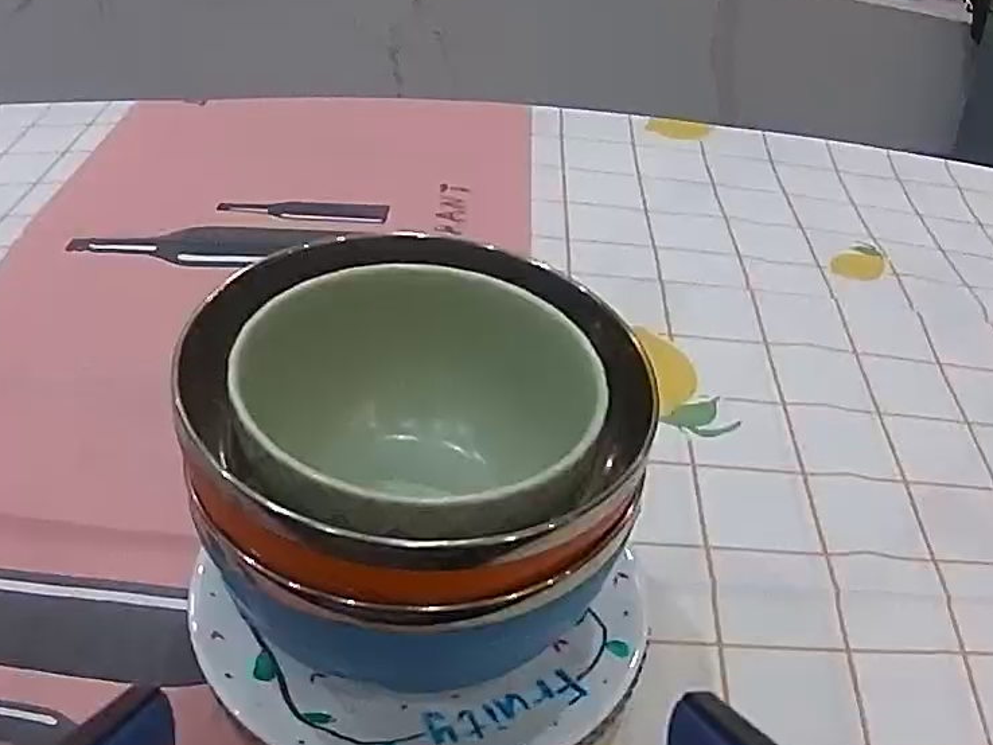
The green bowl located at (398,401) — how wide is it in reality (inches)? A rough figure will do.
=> Around 3 inches
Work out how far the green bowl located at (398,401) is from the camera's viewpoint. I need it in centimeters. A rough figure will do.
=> Around 25 centimeters
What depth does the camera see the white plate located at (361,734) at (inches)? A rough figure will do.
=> Around 10 inches
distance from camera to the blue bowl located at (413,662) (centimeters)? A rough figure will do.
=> Around 24 centimeters
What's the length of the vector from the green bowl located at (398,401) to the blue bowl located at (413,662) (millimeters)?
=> Around 65 millimeters
